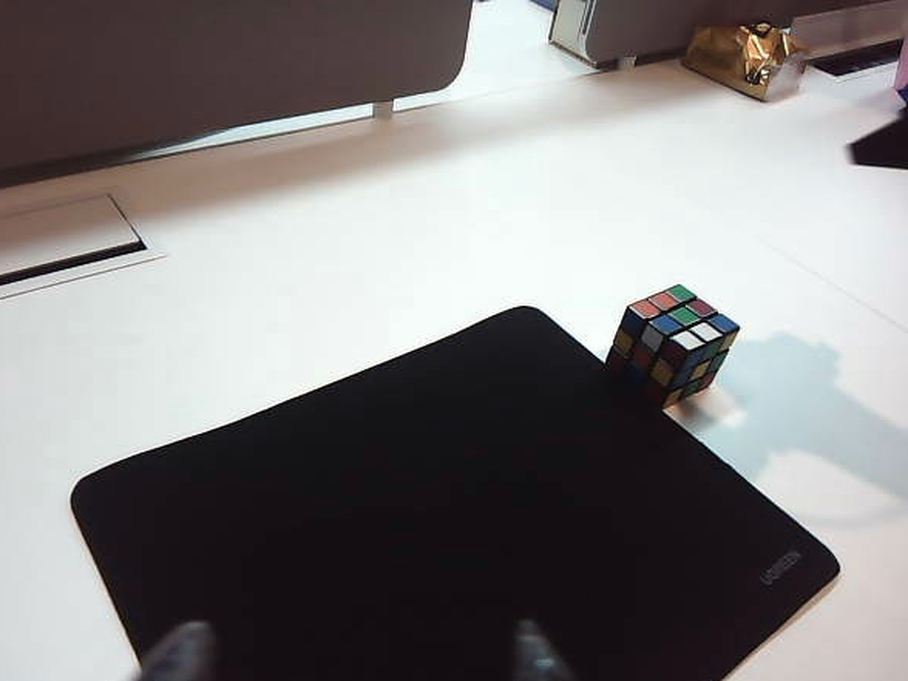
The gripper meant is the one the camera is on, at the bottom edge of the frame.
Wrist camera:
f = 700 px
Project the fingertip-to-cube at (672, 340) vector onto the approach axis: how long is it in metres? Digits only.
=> 0.361
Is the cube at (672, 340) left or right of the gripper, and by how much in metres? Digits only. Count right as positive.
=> 0.171
